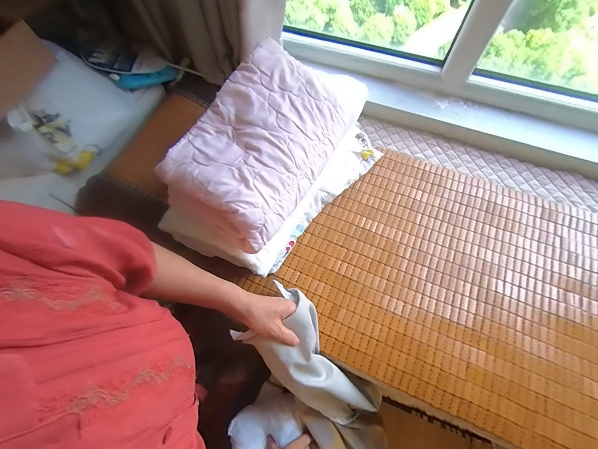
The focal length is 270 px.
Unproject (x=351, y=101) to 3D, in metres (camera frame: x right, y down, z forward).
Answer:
(0.141, -0.333, 0.725)

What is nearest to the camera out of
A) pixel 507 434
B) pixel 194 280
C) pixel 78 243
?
pixel 78 243

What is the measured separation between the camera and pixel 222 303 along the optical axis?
16.54 inches

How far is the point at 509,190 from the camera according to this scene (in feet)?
2.31

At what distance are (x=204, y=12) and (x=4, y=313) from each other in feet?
2.93

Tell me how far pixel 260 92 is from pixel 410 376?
618 mm

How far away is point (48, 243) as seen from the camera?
20.8cm

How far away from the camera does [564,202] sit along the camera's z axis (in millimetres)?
689

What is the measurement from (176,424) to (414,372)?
44.2cm

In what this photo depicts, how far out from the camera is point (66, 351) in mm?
196

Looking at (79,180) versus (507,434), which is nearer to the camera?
(507,434)

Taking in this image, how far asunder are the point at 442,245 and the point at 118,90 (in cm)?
91.0

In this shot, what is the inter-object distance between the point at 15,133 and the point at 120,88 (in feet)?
0.82

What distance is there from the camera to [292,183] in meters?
0.48

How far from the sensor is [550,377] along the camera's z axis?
51.9 cm

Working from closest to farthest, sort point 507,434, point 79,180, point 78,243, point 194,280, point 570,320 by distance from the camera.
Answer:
1. point 78,243
2. point 194,280
3. point 507,434
4. point 570,320
5. point 79,180

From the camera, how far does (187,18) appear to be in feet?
2.58

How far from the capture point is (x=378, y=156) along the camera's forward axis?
0.75 m

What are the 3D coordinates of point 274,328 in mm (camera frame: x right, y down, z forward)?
(-38, 164, 420)

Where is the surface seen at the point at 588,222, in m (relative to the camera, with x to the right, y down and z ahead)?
(0.719, -0.005, 0.665)

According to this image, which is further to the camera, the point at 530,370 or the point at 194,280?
the point at 530,370

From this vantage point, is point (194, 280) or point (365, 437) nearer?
point (194, 280)

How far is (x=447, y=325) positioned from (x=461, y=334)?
31 mm
